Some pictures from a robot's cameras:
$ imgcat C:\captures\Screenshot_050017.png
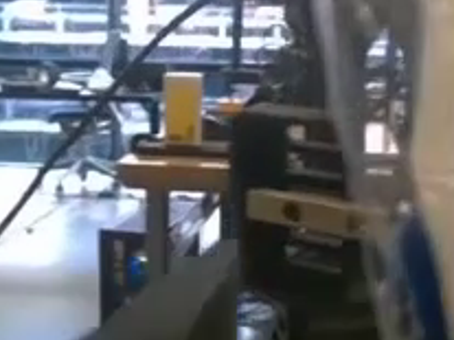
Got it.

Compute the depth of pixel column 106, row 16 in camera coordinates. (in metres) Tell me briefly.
Looks like 4.59 m.

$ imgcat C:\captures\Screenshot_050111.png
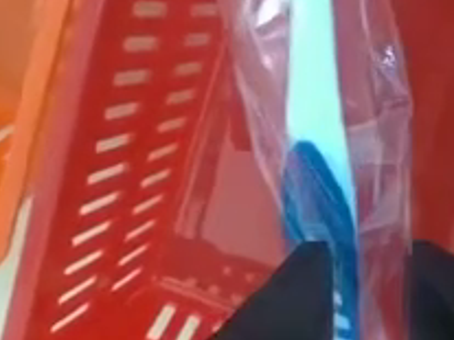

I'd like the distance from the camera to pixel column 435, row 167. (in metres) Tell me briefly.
The camera is 0.17 m from pixel column 435, row 167.

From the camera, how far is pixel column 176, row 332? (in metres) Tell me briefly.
About 0.19 m from the camera.

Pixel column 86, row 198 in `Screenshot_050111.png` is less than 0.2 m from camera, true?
yes

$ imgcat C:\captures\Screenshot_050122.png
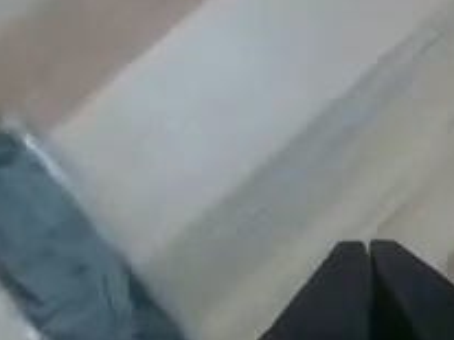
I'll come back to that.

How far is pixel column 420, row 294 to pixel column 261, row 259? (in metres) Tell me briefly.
I get 0.12 m.

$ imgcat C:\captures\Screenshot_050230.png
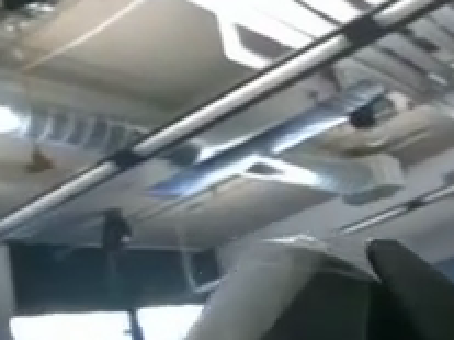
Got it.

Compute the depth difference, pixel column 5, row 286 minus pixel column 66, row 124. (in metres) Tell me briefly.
by 1.58 m

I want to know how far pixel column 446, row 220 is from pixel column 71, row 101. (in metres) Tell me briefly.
Just about 3.24 m.

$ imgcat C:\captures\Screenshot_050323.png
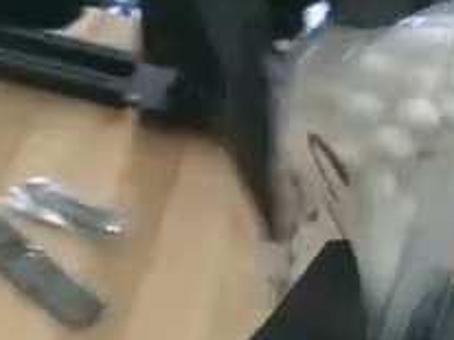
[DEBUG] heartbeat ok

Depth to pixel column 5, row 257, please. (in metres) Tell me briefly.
About 0.45 m from the camera.

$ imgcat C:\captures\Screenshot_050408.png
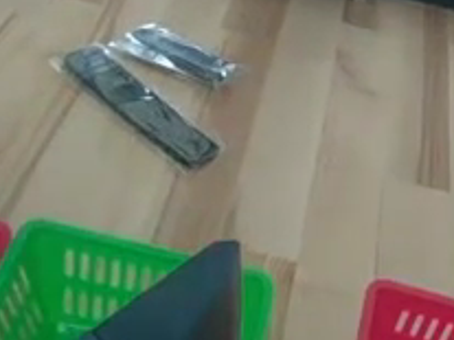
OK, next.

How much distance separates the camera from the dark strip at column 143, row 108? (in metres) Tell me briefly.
Roughly 0.46 m.

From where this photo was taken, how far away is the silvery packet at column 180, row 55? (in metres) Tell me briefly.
Its depth is about 0.50 m.

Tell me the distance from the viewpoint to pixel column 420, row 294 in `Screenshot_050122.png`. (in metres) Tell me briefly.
Close to 0.08 m.

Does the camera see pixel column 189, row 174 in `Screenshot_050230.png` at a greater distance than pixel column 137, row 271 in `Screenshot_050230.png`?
no

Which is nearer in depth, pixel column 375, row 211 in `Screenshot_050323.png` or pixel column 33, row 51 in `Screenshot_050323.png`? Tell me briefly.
Pixel column 375, row 211 in `Screenshot_050323.png`, by the look of it.

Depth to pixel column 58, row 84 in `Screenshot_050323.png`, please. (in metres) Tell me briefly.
That's 0.63 m.

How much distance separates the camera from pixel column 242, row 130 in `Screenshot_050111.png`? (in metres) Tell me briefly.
0.18 m, roughly.

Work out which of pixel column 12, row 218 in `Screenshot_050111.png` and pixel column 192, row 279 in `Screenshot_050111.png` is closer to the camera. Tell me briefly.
It looks like pixel column 12, row 218 in `Screenshot_050111.png` is nearer.

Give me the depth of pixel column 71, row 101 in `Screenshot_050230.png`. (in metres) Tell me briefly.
About 3.65 m.

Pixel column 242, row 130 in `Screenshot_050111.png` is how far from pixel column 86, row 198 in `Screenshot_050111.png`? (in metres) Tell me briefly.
Close to 0.05 m.

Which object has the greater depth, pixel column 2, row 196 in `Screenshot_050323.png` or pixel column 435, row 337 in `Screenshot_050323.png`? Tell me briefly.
I think pixel column 2, row 196 in `Screenshot_050323.png`.

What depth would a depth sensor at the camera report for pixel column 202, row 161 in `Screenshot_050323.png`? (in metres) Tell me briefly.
Close to 0.59 m.

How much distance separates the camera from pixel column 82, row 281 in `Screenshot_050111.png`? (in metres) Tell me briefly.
About 0.16 m.

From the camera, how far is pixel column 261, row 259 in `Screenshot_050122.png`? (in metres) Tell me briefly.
Depth: 0.20 m.

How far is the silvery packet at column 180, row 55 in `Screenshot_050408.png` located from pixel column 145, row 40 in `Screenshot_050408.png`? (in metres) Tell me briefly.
Best guess: 0.03 m.

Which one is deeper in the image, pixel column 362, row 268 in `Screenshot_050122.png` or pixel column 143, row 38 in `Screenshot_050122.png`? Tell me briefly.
Pixel column 143, row 38 in `Screenshot_050122.png` is deeper.

